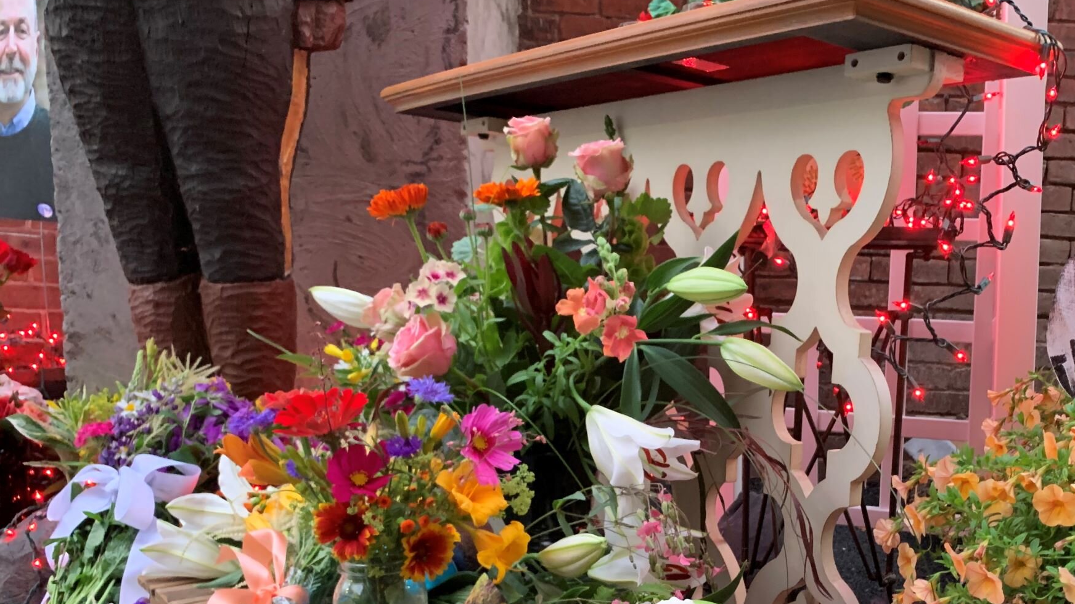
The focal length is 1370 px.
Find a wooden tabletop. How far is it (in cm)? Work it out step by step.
Position in the image: (723, 47)
Edge pixels: (387, 92), (1036, 36)
Size in the image = sqrt((1036 - 387)**2 + (92 - 36)**2) = 651 px
True size ~ 73.6 cm
Depth = focal length * true size / size in the image = 1370 * 73.6 / 651 = 154.9 cm
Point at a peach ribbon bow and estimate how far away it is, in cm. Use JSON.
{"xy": [254, 601], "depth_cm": 146.4}
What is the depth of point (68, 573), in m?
2.107
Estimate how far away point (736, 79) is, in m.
1.665
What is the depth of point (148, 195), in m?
2.196
